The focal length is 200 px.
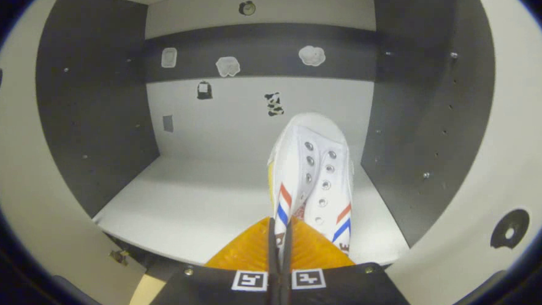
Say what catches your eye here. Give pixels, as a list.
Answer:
- white sneaker (314,173)
- shoe cabinet (87,94)

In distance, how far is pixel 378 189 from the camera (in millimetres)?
328

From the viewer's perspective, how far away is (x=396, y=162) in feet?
0.863

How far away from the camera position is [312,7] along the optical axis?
28.3 centimetres

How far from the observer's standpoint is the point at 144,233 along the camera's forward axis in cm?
22.9

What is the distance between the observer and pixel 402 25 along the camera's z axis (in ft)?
0.622

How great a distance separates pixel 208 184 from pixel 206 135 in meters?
0.135

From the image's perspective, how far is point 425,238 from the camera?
16.0 cm

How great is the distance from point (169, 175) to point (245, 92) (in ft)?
0.835

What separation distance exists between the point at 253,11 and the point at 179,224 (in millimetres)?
447

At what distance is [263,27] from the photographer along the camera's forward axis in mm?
312

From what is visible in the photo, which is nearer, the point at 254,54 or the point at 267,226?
the point at 267,226

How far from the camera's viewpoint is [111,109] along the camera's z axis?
0.282m

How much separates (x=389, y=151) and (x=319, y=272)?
28.8cm

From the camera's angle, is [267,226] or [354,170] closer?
[267,226]

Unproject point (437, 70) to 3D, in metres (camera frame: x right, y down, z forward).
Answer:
(0.185, -0.099, 0.145)

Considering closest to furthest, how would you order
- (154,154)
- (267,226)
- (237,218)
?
(267,226), (237,218), (154,154)

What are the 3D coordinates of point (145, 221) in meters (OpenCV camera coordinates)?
(-0.198, 0.128, 0.254)
